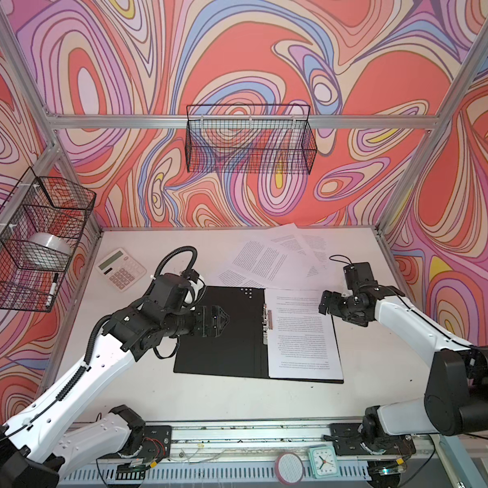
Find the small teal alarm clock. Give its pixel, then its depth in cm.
(323, 460), 70.5 cm
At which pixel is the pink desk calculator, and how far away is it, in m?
(119, 266), 1.071 m
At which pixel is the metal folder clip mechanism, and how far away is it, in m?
(267, 313), 0.973 m
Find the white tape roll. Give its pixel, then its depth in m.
(49, 243), 0.752 m
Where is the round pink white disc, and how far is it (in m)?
(290, 467), 0.679 m
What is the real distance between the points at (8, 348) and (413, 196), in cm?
135.9
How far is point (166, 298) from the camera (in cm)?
54.3
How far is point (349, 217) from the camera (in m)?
1.26
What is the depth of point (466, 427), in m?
0.43
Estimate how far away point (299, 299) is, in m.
1.02
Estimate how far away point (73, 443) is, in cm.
50.4
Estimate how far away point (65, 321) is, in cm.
101.5
